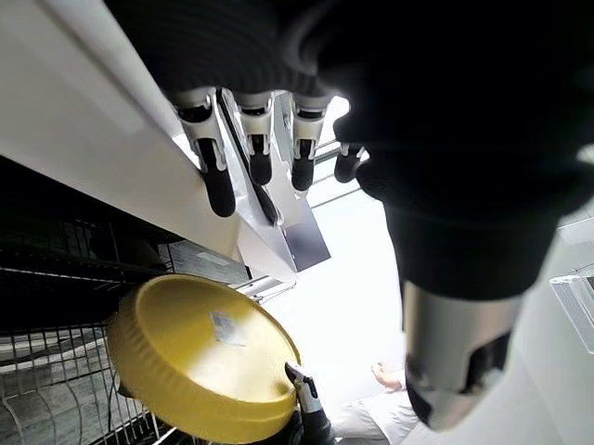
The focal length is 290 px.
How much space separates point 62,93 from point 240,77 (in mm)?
55

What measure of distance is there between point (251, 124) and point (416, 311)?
110 millimetres

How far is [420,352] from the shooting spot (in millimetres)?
83

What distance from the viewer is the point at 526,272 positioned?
6.7 centimetres

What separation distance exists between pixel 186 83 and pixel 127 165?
0.208 feet

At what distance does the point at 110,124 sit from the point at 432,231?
11.4 cm

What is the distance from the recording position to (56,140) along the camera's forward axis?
9.5 cm

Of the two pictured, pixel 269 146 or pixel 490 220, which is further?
pixel 269 146

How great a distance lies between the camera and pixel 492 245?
6.3 cm

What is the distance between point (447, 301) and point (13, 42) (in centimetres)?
12.4

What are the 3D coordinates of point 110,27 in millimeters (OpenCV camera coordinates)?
(-60, -67, 90)

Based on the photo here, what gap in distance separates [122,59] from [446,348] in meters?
0.133

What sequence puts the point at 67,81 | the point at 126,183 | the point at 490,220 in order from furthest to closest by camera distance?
the point at 126,183
the point at 67,81
the point at 490,220

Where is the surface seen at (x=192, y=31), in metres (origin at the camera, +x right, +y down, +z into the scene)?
(-0.024, -0.045, 0.062)

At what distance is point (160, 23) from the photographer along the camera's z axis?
61 millimetres

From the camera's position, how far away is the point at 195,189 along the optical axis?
175 mm

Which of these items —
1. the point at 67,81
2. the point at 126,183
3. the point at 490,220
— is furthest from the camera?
the point at 126,183

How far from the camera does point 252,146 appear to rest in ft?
0.487

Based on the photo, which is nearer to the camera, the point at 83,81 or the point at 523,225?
the point at 523,225

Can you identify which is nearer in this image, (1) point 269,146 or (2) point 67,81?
(2) point 67,81

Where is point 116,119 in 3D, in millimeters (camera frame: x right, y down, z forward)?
(-67, -44, 106)

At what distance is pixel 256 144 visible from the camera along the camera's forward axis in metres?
0.147

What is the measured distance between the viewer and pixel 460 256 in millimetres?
67
